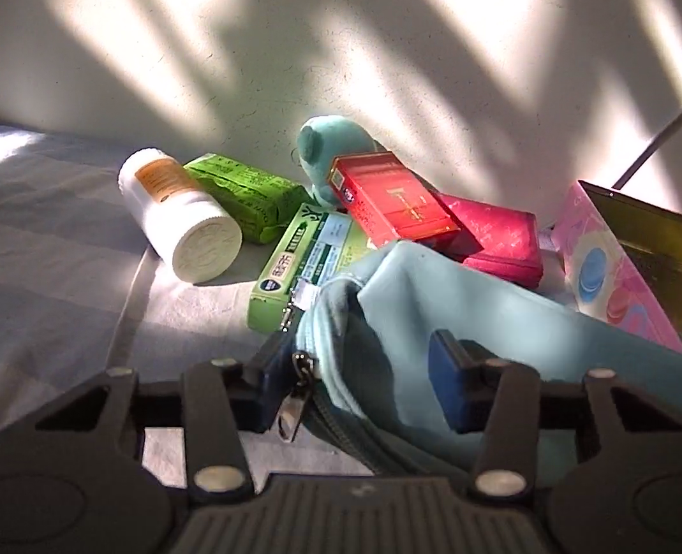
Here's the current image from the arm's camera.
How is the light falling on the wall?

Bright sunlit patches with shadows

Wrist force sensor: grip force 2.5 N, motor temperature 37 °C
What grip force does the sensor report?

The sensor reports a grip force of 2.5 N.

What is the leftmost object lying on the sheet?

A white bottle

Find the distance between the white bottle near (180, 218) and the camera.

27.3 cm.

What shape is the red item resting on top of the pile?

A flat rectangular box

